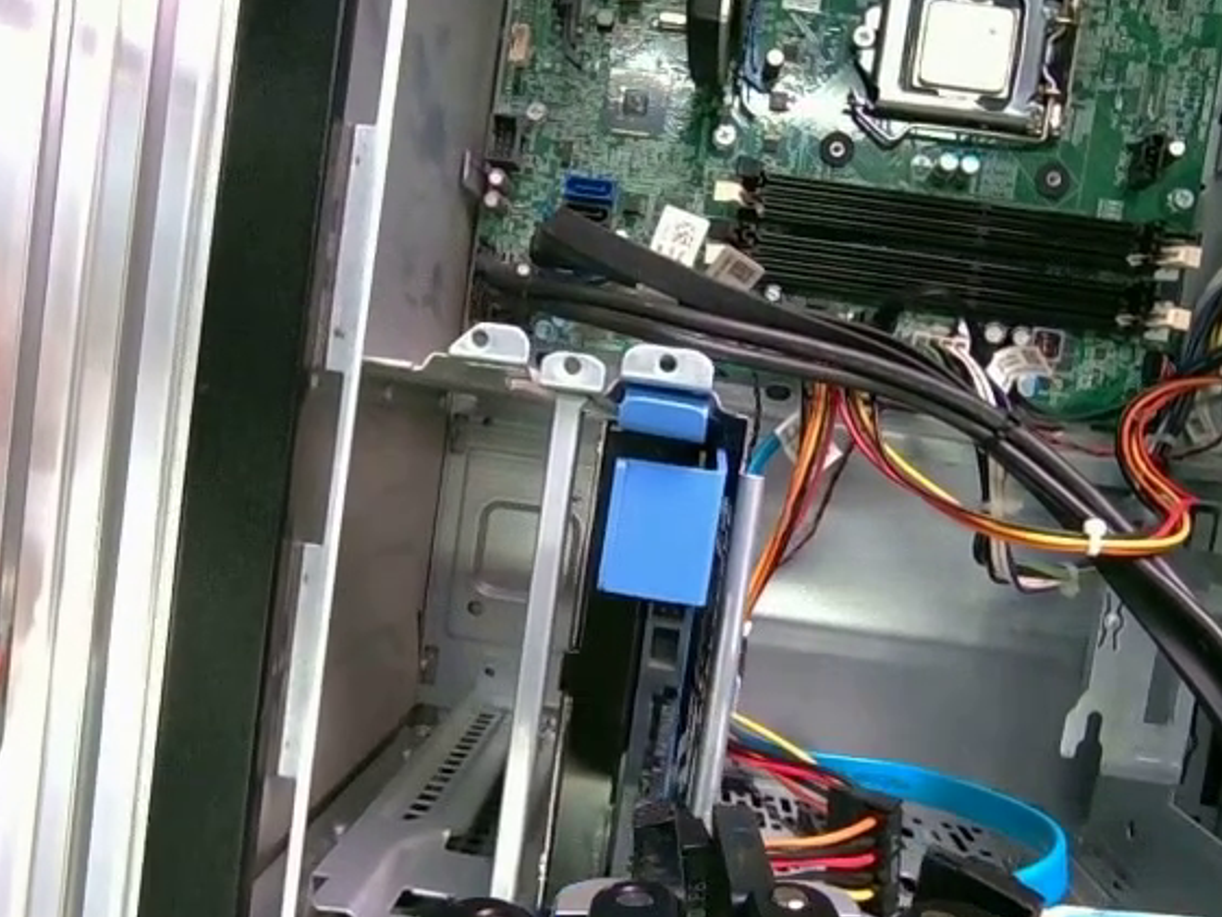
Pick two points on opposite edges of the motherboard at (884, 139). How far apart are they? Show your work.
True span ≈ 24.6 cm
Endpoints: (502, 74), (1200, 193)
Apparent span = √((1200 - 502)² + (193 - 74)²) = 708 px
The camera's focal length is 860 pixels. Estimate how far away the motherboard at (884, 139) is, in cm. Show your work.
Distance from the camera = focal length · true span / apparent span = 860 · 24.6 / 708 = 29.9 cm
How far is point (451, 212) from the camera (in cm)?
28.2
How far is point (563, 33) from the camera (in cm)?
29.6
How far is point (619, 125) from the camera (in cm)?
30.1
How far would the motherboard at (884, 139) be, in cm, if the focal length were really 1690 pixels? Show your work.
Distance from the camera = focal length · true span / apparent span = 1690 · 24.6 / 708 = 58.7 cm
